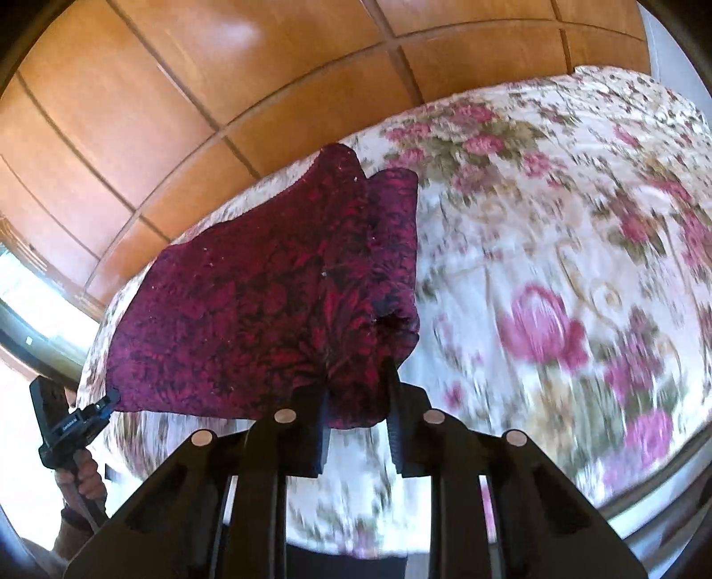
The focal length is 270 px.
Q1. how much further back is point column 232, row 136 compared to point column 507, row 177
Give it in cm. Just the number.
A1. 23.8

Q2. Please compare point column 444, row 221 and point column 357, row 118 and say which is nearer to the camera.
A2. point column 444, row 221

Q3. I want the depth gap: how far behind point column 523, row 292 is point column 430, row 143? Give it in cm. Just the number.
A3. 15.5

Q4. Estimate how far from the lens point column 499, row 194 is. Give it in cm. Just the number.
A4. 23.3

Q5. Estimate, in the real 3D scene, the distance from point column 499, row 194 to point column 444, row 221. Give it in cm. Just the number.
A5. 6.9

